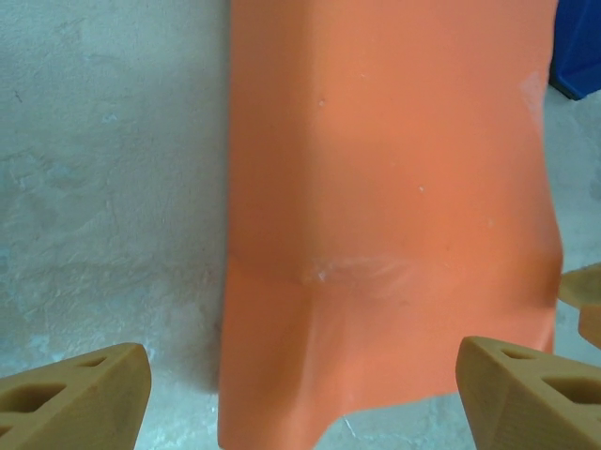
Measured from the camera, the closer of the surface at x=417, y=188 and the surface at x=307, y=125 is the surface at x=307, y=125.
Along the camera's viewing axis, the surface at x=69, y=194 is 0.137 m out.
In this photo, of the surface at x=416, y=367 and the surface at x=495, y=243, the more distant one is the surface at x=495, y=243.
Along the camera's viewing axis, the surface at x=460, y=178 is 0.160 m out.
